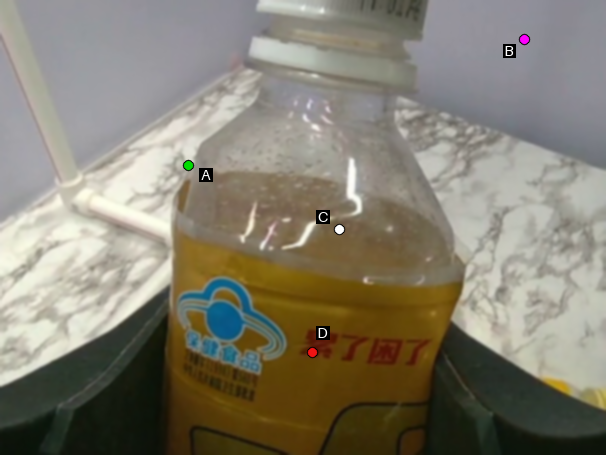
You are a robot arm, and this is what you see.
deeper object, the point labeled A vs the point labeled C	The point labeled A.
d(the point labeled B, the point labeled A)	0.51 meters.
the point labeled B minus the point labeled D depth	0.73 meters.
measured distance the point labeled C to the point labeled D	0.02 meters.
